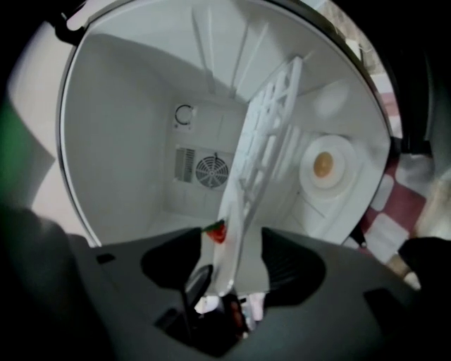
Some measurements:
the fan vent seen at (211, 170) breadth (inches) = 3.1
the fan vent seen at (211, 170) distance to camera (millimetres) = 253
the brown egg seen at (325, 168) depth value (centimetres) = 17.7
